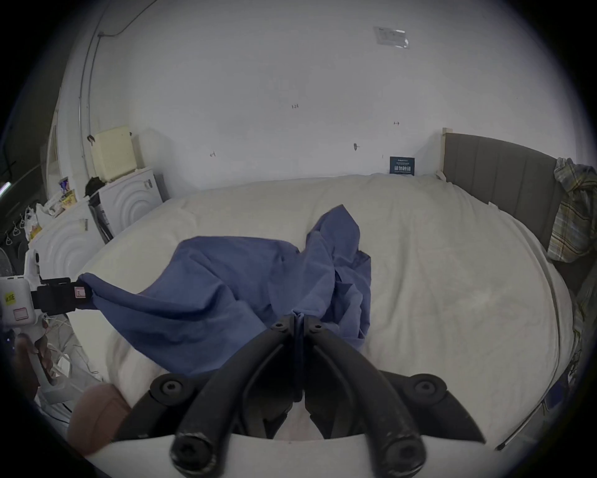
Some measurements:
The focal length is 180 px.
Input: Could you work out the distance between the point at (287, 95) and the point at (180, 186) in centimetres? No need to be exact. Leave out the unit.
Output: 114
Input: How far is the point at (380, 99) from where the picture was taken in centimetres? No need to be exact. Leave out the unit.
Output: 76
Input: Checking: how far is the point at (266, 178) from my camera right now in centimetres? No need to be exact. Leave out the unit.
Output: 115
Input: Camera distance of the point at (180, 227) in centimetres? No need to be exact. Leave out the unit.
Output: 60
Input: How far away from the viewer does the point at (429, 321) sit in centimetres? No need to be exact. Leave out the unit.
Output: 20
Input: Which is the closer of the two, the point at (287, 95) or the point at (182, 158)?
Output: point at (287, 95)
